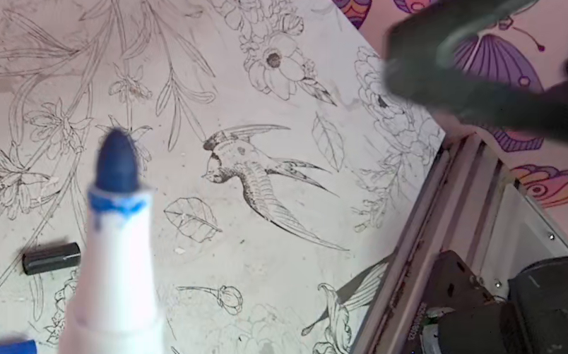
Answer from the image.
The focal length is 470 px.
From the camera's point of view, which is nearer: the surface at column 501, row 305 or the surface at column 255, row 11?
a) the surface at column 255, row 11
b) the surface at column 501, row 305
b
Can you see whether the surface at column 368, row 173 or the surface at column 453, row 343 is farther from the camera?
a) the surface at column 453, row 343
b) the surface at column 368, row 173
b
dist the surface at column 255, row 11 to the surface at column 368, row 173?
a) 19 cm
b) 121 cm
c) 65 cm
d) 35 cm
a
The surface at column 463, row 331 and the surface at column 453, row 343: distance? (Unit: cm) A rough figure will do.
1 cm.
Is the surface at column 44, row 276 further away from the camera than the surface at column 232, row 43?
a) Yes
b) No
b
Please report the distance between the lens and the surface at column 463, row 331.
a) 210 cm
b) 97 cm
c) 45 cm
c
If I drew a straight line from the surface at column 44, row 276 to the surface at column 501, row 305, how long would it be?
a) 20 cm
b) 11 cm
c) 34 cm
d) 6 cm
c
